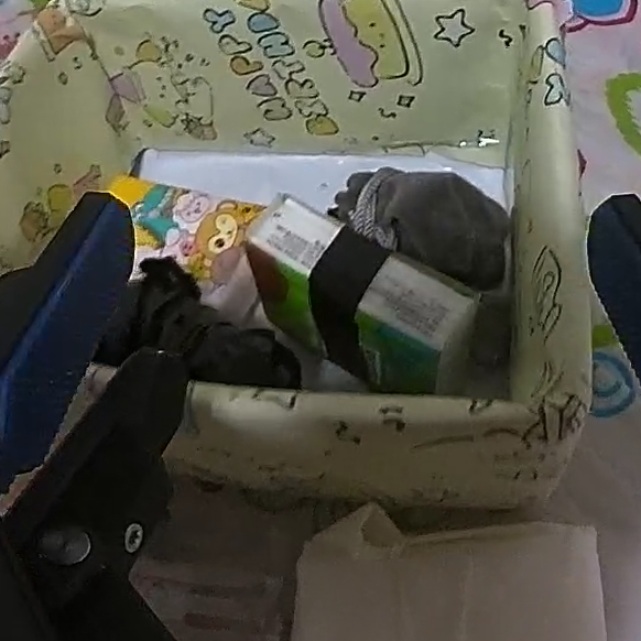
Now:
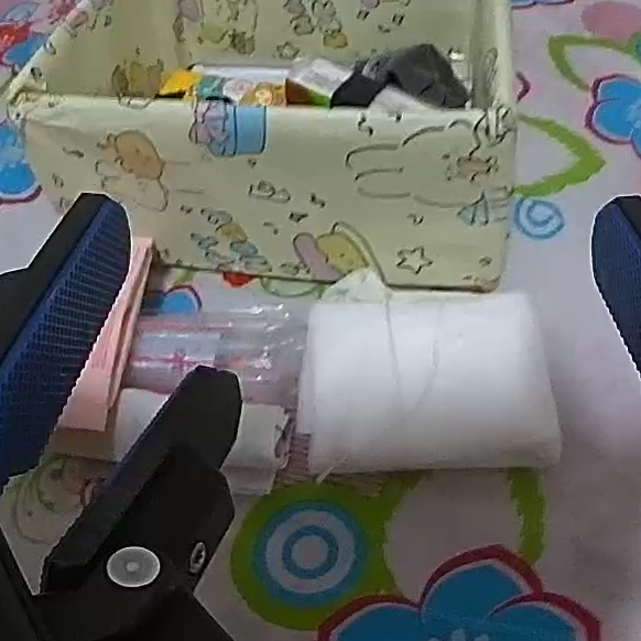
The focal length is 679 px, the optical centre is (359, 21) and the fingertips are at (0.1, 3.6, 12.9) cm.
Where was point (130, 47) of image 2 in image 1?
[45, 168]
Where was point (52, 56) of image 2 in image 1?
out of view
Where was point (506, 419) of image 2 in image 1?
out of view
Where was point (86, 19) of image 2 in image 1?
out of view
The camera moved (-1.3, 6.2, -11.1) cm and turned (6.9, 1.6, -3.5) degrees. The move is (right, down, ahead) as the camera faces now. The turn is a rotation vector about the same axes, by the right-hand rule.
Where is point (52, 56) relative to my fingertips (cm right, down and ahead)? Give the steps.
Same point in image 1: out of view, so can't triangulate
Depth by eye ~ 27.2 cm
Right of the camera ~ -13.3 cm
Down from the camera ~ 1.5 cm
From the fingertips = (right, down, depth) - fingertips = (-13.3, 1.5, 27.2) - (0.1, 3.6, 12.9) = (-13.4, -2.1, 14.3) cm
Between the fingers? no
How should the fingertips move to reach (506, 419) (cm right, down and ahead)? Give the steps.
Same point in image 1: out of view, so can't triangulate
Depth by eye ~ 19.6 cm
Right of the camera ~ 4.9 cm
Down from the camera ~ 13.3 cm
From the fingertips = (right, down, depth) - fingertips = (4.9, 13.3, 19.6) - (0.1, 3.6, 12.9) = (4.8, 9.7, 6.7) cm
Between the fingers? no
